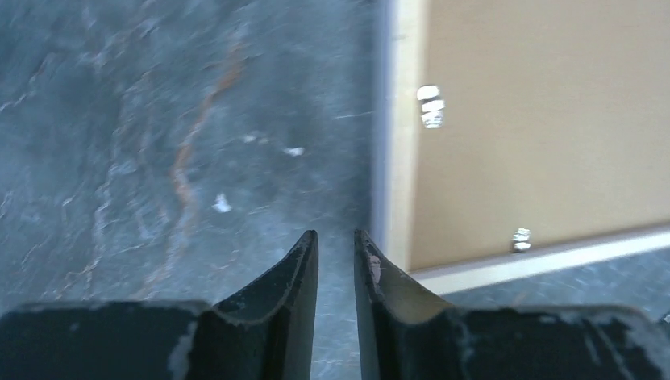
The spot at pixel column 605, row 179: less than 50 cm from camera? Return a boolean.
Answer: True
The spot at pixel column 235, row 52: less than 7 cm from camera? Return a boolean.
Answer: False
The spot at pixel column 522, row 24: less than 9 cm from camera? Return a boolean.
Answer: False
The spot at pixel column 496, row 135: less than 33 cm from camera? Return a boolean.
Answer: True
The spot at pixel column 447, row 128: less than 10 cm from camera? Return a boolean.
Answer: False
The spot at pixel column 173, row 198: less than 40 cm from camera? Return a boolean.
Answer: True
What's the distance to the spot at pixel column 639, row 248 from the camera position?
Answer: 27.1 cm
